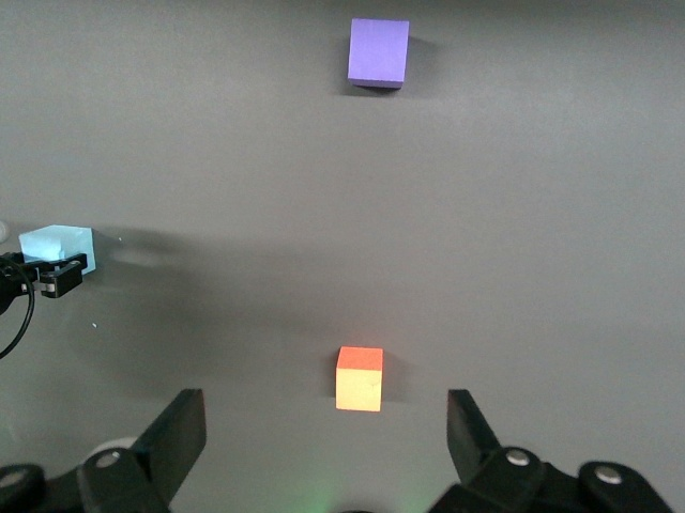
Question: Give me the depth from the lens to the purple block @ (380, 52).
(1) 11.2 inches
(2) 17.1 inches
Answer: 2

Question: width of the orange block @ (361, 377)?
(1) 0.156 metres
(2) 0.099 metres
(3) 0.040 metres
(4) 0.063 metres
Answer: 4

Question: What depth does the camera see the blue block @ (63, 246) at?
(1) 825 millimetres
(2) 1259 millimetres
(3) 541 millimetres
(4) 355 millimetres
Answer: 3

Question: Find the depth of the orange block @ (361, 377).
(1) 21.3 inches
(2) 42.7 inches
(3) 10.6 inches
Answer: 1

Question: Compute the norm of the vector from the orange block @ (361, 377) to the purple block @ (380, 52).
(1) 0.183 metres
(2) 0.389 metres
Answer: 2

